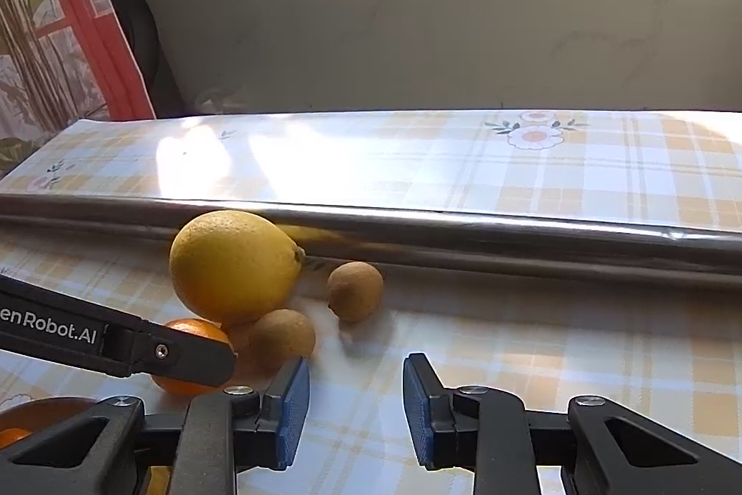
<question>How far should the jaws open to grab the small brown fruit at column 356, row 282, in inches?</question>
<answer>Around 1.0 inches across.</answer>
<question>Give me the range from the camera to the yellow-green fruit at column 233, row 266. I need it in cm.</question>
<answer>23.4 centimetres from the camera.</answer>
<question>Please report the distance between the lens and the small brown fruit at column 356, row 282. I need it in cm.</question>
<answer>Close to 23.9 centimetres.</answer>
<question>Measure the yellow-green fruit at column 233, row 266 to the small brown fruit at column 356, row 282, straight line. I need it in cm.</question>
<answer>Approximately 5.5 centimetres.</answer>
